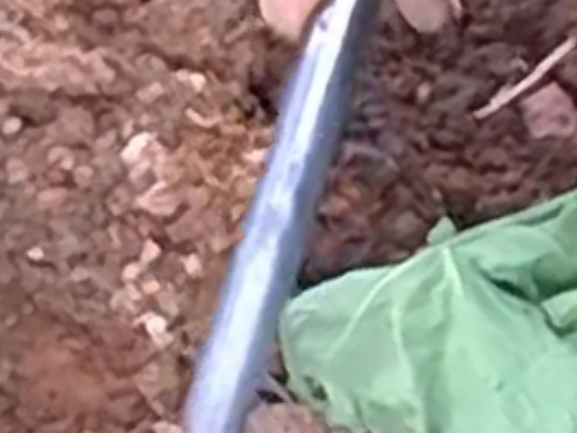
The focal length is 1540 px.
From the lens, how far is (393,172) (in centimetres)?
56.4

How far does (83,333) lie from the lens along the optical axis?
1.773 feet

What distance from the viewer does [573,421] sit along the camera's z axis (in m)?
0.477

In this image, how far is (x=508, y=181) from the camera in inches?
25.26

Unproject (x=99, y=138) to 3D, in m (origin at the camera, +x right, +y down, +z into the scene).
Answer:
(-0.065, -0.027, 0.529)

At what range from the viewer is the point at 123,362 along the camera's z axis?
0.542 metres

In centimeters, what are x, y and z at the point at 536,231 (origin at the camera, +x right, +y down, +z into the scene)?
(8.4, 0.5, 52.0)

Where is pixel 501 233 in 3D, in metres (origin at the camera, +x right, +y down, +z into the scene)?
(0.072, 0.006, 0.518)

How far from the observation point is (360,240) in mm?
531

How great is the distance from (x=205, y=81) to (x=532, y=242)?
13.2 centimetres

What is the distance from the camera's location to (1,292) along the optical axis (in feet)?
1.754

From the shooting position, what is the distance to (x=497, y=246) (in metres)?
0.514

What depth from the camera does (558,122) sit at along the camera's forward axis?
66.4 cm
